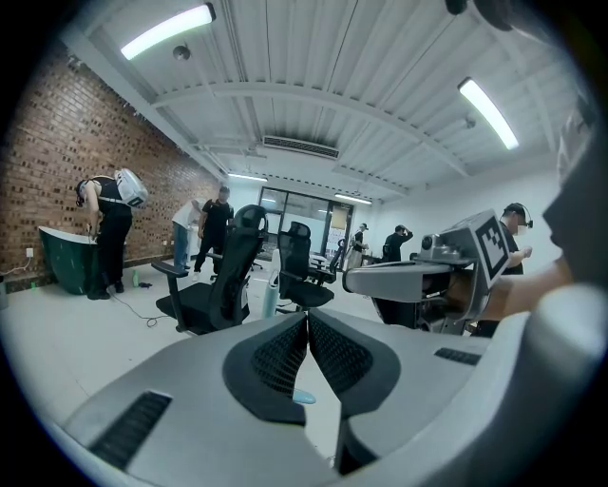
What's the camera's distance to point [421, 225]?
About 2.971 m from the camera.
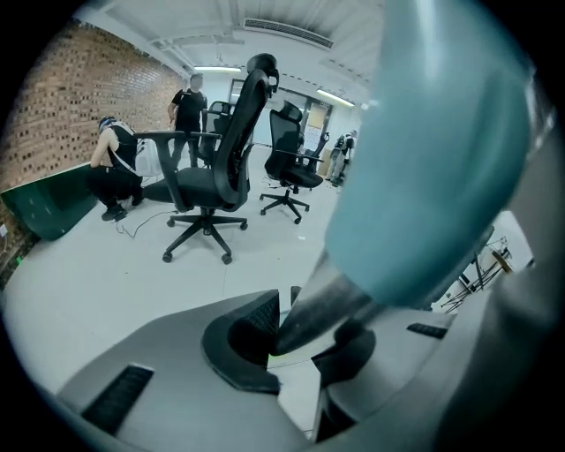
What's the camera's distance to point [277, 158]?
About 1.163 m from the camera.
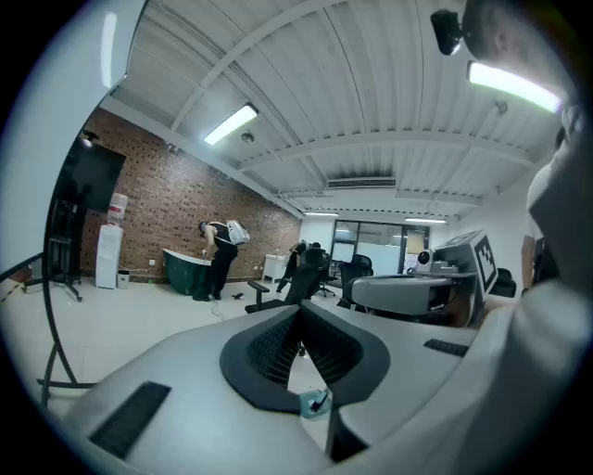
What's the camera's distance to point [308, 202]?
About 4.860 m from the camera.
